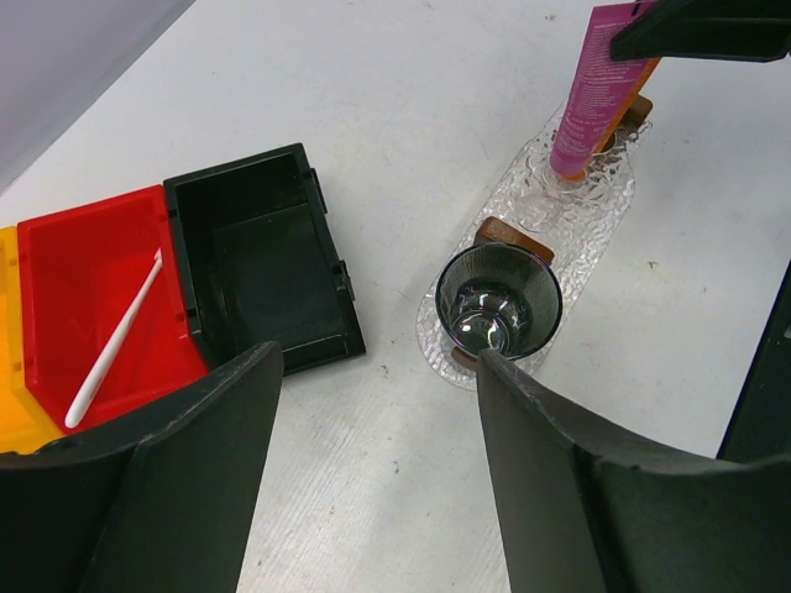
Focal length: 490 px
Input: For alignment with the black bin at (265, 277), what lateral step should the arm take? Give it in mm. Roughly is fine. Say it as you would aloud.
Output: Left by one hundred seventeen millimetres.
Input: Test item: indicate whether the red plastic bin at (87, 258) is located left or right of the gripper.
Output: Left.
Input: What's the approach distance from the fingertips to the black bin at (265, 277)? Give it in mm. Roughly is fine. Say it as you would aloud.
Output: Two hundred twenty millimetres.
